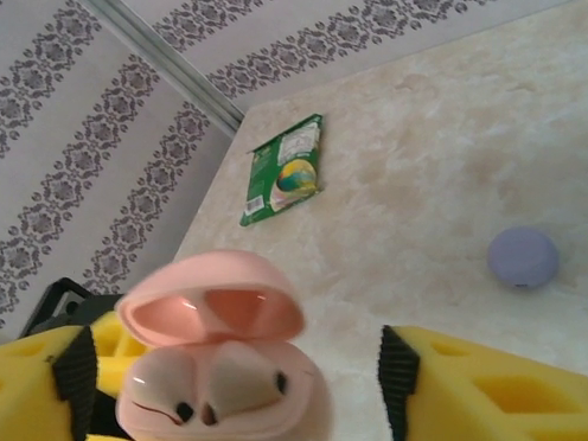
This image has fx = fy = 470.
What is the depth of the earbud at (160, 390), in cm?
9.4
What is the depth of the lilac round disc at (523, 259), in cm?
37.6
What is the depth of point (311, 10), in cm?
65.5
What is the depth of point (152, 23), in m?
0.821
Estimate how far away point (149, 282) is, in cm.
10.9
